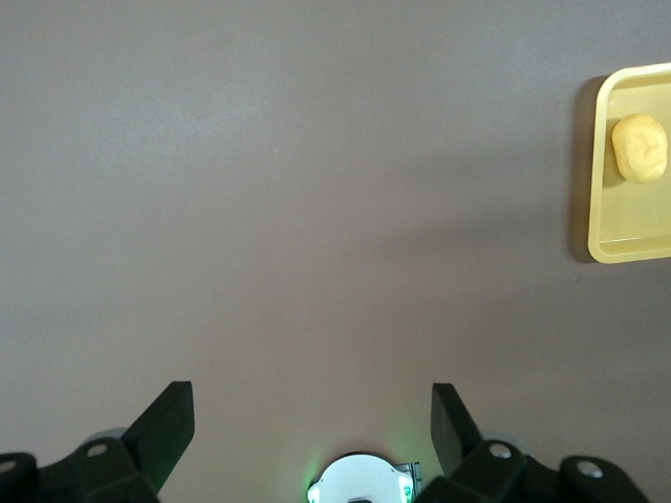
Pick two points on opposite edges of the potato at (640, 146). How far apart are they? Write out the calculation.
Real size ≈ 9.1 cm
Opposite edges: (633, 114), (648, 182)
Size in pixels = √((648 - 633)² + (182 - 114)²) = 70 px
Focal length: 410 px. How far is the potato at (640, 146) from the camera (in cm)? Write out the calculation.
Depth = focal length · real size / size in pixels = 410 · 9.1 / 70 = 53.3 cm
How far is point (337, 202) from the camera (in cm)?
57.6
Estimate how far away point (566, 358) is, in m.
0.639
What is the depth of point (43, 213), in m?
0.581
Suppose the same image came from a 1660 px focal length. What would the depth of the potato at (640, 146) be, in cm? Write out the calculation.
Depth = focal length · real size / size in pixels = 1660 · 9.1 / 70 = 215.8 cm
